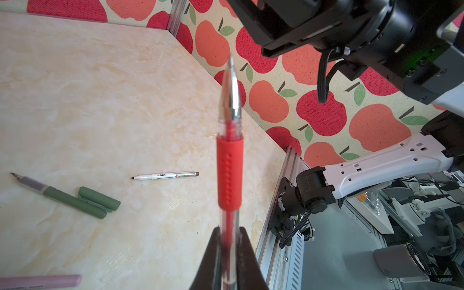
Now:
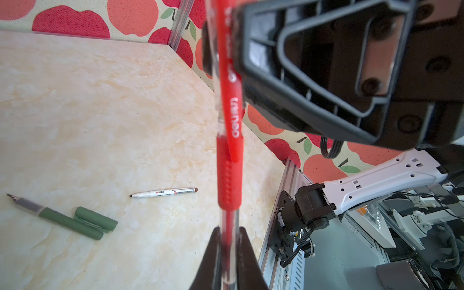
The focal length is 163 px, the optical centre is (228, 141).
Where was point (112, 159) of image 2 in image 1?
[113, 142]
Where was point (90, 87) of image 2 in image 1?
[88, 71]
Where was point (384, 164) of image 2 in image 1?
[387, 148]
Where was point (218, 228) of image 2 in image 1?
on the gripper
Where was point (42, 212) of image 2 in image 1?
[46, 191]
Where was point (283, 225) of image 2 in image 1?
[283, 209]
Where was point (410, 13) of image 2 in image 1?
out of view
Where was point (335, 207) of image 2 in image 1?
[333, 189]
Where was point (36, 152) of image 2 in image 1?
[38, 133]
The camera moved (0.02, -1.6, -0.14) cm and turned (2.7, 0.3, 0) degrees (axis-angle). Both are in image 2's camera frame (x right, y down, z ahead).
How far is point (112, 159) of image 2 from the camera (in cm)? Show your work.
Same point in image 1: (113, 142)
Lens distortion: small
With the camera's turn undone = (113, 142) rotated by (-2.7, -0.3, 0) degrees = (112, 150)
Shift in y = 150 - 159 = -9 px, too small to triangulate
Estimated depth ≈ 31.1 cm
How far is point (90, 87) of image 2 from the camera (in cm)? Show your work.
Same point in image 1: (88, 71)
Lens distortion: small
With the camera's turn undone = (88, 71) rotated by (-2.7, -0.3, 0) degrees = (89, 80)
Shift in y = 80 - 87 = -7 px, too small to triangulate
Estimated depth ≈ 37.4 cm
